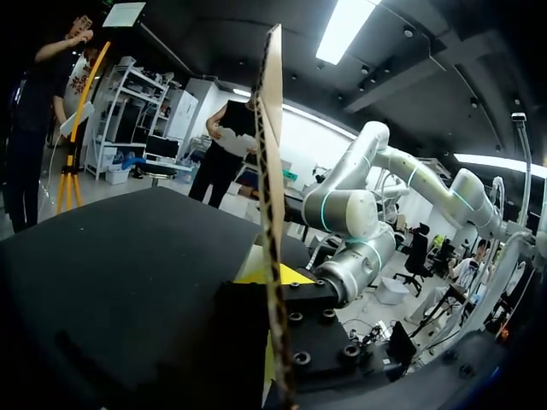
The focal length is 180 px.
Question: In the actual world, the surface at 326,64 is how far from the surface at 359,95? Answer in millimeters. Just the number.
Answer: 942

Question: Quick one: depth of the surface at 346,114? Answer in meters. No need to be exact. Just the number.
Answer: 4.16

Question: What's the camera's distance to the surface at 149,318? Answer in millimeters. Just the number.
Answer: 170

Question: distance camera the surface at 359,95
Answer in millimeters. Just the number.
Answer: 3031

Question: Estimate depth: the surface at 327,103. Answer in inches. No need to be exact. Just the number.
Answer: 161

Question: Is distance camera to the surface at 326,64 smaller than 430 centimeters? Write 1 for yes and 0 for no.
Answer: 1

